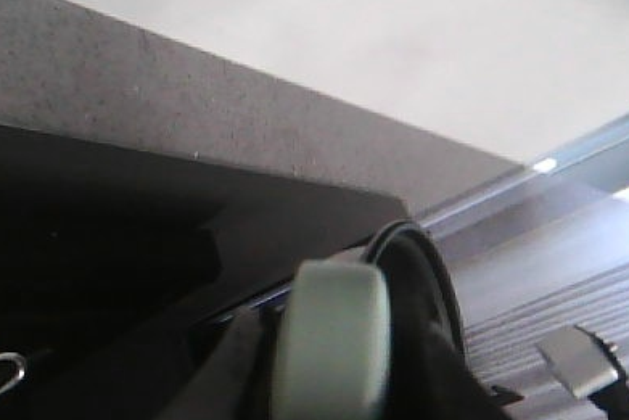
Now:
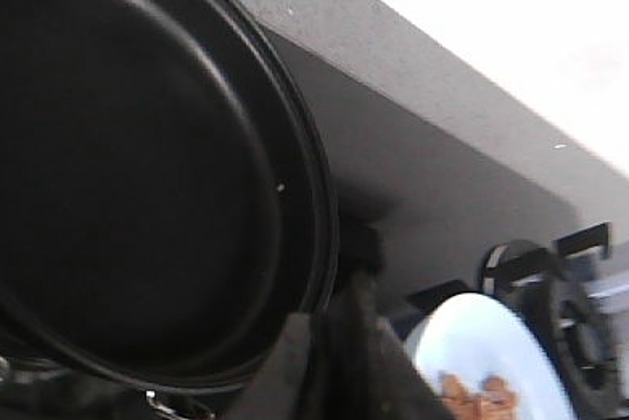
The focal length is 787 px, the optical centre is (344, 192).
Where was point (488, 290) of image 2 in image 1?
hidden
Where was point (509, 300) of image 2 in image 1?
hidden
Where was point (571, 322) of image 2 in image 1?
hidden
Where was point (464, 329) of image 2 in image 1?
out of view
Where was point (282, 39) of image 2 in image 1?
[13, 124]
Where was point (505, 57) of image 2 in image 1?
[306, 60]
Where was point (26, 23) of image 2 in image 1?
out of view
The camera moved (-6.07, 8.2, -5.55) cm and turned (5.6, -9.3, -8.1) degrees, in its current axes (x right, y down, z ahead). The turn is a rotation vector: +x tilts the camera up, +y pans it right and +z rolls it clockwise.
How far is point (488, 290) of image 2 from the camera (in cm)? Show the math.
In image 1: hidden, so can't triangulate
Depth by eye ≈ 57.0 cm
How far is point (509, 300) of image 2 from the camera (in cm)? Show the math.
In image 1: hidden, so can't triangulate
Depth by eye ≈ 56.3 cm
